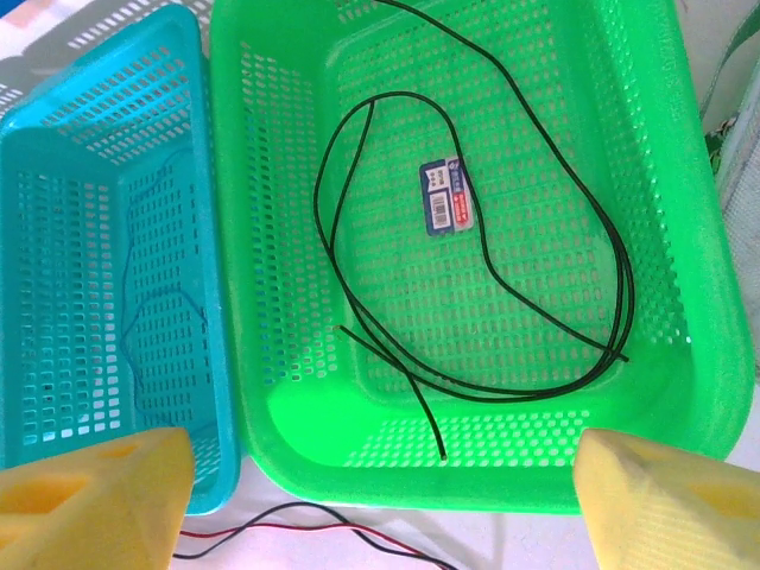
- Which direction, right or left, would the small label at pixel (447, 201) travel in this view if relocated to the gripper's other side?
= left
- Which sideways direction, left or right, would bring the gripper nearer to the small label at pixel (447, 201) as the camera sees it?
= right
